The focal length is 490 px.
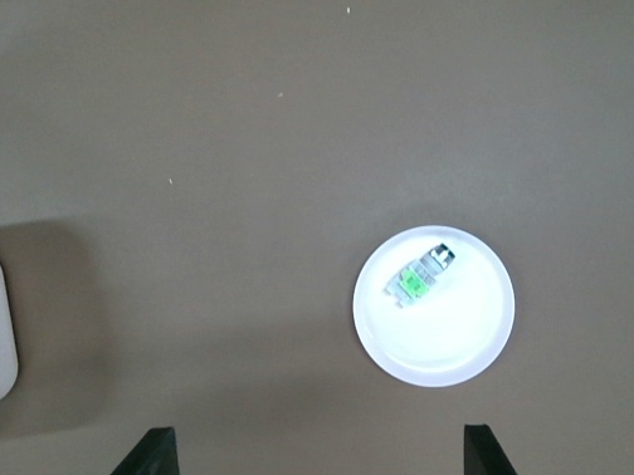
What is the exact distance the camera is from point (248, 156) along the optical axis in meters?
0.593

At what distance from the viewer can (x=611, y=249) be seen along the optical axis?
544 mm

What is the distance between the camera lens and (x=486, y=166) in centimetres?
56.2

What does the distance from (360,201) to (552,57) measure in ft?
0.925

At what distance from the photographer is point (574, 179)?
21.68 inches

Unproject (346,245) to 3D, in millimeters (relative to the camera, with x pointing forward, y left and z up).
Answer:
(577, -36, -10)

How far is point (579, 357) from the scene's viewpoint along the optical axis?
54.4 centimetres

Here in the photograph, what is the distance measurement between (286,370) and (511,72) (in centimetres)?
44.2

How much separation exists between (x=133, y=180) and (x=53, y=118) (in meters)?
0.126

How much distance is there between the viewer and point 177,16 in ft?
1.988

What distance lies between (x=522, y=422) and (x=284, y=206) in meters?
0.382

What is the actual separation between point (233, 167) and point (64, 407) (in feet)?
1.184

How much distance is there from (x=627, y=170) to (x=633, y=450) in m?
0.331

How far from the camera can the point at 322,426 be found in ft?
1.885

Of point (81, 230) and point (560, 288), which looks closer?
point (560, 288)

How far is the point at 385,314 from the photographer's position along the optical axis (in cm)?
56.8

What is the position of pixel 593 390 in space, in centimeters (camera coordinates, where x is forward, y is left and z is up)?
(54.1, -32.5, -18.0)

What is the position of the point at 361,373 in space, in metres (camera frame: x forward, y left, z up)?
(0.571, -0.053, -0.163)

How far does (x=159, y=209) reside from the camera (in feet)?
1.977

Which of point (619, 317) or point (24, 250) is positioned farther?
point (24, 250)
